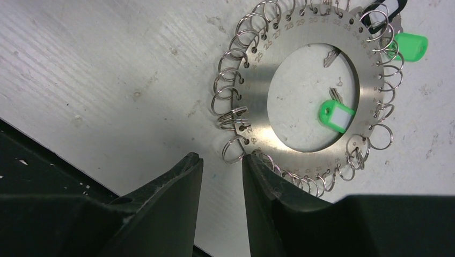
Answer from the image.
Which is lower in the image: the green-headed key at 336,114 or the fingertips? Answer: the fingertips
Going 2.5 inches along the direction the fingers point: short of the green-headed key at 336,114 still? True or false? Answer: false
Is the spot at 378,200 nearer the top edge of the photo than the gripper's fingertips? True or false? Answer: false
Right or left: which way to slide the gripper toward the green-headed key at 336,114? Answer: right
